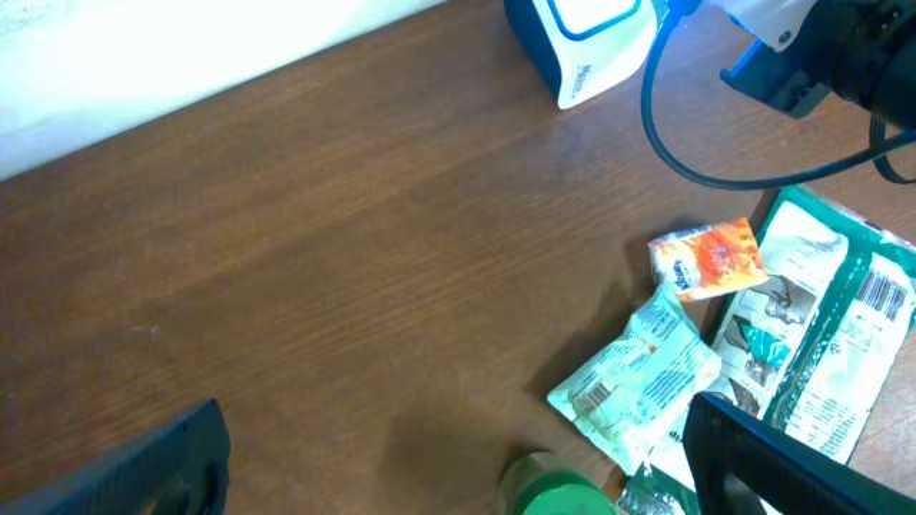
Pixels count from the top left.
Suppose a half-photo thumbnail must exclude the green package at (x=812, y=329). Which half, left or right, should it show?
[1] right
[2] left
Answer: [2] left
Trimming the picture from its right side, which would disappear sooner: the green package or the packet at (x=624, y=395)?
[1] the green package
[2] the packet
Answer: [1] the green package
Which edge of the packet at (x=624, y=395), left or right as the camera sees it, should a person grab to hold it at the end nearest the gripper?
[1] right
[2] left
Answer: [2] left
